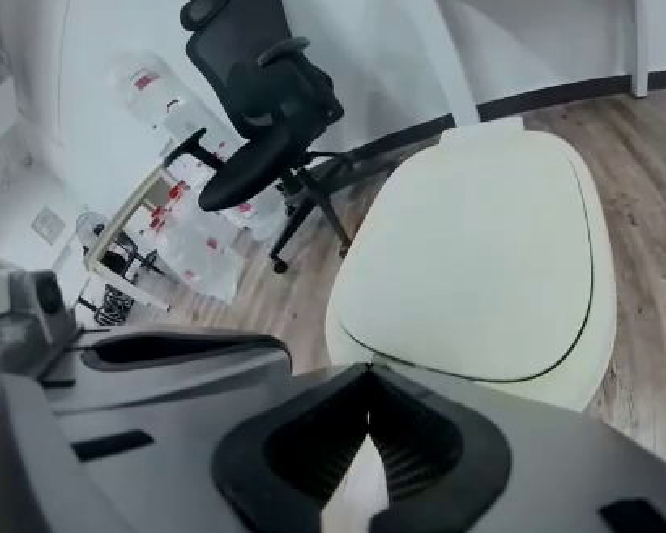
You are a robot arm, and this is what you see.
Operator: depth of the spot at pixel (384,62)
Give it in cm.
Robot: The depth is 78.1 cm.
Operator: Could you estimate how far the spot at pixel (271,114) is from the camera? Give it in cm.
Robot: The depth is 94.9 cm.
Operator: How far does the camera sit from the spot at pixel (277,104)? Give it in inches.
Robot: Maybe 35.6 in.
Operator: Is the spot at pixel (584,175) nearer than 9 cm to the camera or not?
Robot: No
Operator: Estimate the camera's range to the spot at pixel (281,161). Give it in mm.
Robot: Approximately 616 mm.
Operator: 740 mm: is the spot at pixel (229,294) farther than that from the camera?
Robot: Yes
